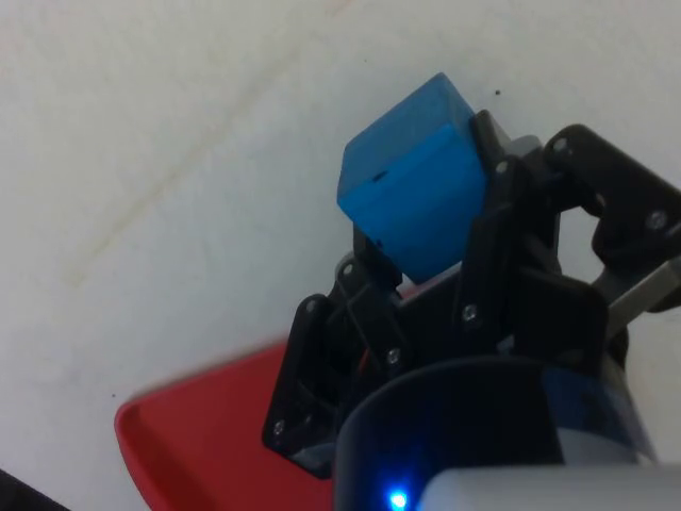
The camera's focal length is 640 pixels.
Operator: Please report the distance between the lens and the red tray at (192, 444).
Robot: 568 mm.
